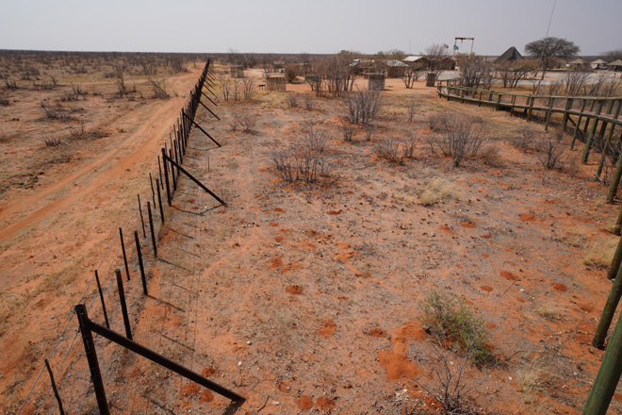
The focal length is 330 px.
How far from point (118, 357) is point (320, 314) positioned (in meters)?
2.72

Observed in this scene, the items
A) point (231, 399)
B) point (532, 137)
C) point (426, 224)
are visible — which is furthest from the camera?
point (532, 137)

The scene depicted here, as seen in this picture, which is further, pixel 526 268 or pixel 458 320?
pixel 526 268

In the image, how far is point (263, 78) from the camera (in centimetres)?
3800

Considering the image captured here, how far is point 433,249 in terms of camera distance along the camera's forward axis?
6.75m

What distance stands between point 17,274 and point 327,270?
5.62m

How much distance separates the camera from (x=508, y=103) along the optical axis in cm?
2103

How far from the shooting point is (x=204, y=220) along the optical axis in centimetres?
772

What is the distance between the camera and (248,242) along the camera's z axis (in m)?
6.88

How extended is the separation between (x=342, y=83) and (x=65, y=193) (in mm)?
23095

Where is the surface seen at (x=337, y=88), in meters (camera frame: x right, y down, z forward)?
(2.16, -9.57, 26.89)

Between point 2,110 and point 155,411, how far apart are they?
77.3ft

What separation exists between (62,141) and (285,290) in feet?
45.3

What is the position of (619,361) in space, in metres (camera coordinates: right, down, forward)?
(2.10, 1.05, 2.28)

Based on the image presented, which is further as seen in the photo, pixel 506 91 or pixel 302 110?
pixel 506 91

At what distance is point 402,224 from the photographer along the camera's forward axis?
7.75 m

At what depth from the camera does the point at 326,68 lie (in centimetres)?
3186

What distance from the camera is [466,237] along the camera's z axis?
7.20 meters

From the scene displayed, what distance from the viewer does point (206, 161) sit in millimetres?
11555

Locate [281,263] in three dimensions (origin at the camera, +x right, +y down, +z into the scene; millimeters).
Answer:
(-553, 1044, 6238)

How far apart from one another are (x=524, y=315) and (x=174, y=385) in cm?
492

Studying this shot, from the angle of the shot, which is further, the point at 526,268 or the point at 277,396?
the point at 526,268

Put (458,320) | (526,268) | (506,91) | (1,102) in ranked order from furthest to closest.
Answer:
(506,91) → (1,102) → (526,268) → (458,320)
